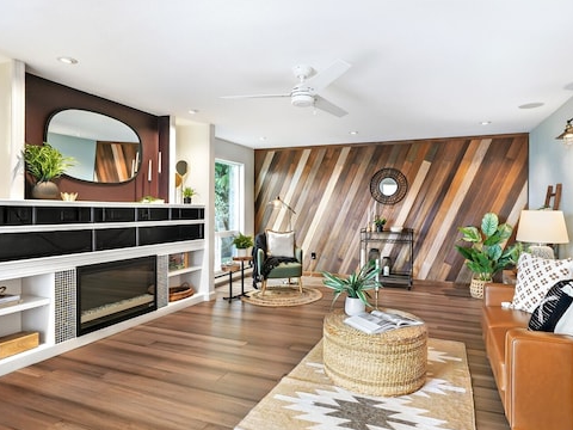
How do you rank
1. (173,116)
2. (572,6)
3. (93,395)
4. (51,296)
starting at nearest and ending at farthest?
(572,6) < (93,395) < (51,296) < (173,116)

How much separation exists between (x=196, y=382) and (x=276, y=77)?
106 inches

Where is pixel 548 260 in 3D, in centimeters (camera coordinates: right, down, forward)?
(210, 37, 274)

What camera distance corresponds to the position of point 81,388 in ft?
8.70

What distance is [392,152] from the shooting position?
6615mm

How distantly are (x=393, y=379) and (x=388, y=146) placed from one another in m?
5.04

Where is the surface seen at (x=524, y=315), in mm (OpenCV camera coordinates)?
(1857, 785, 2660)

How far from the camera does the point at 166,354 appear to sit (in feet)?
10.7

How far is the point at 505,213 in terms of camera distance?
5.82 metres

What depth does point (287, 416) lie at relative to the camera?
2.18 m

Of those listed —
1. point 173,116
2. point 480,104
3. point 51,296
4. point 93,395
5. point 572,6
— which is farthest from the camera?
point 173,116

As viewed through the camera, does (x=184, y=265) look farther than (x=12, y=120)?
Yes

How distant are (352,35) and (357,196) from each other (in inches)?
176

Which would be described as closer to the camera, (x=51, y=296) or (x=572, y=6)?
(x=572, y=6)

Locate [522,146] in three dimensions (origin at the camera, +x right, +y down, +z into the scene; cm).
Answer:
(386, -112, 570)

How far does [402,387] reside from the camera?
7.77ft

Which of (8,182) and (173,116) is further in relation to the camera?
(173,116)

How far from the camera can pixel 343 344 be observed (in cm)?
247

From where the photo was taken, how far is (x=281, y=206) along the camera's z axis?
7459 millimetres

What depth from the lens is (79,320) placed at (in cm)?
350

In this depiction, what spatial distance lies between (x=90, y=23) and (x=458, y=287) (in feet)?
19.4

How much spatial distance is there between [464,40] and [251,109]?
2639 millimetres

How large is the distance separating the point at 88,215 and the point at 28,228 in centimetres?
58
